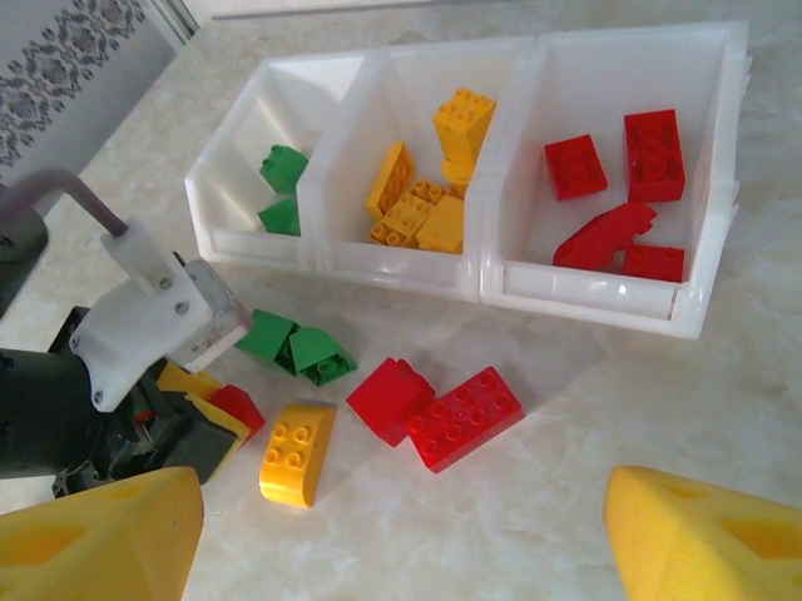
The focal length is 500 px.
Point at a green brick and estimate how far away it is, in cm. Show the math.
Location: (321, 359)
Endpoints: (293, 333), (338, 377)
Apparent span = √((338 − 293)² + (377 − 333)²) = 63 px
Physical span ≈ 4.3 cm
Depth = focal length × physical span ÷ apparent span = 500 × 4.3 ÷ 63 = 34.1 cm
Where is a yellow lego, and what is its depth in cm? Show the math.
Location: (302, 431)
Endpoints: (283, 503), (308, 404)
Apparent span = √((308 − 283)² + (503 − 404)²) = 102 px
Physical span ≈ 6.2 cm
Depth = focal length × physical span ÷ apparent span = 500 × 6.2 ÷ 102 = 30.4 cm
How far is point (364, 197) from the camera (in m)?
0.372
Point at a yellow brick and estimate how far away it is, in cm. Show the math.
Location: (464, 118)
Endpoints: (447, 159), (471, 91)
Apparent span = √((471 − 447)² + (159 − 91)²) = 72 px
Physical span ≈ 4.8 cm
Depth = focal length × physical span ÷ apparent span = 500 × 4.8 ÷ 72 = 33.3 cm
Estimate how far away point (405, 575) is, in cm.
27.0
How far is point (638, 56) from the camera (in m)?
0.310
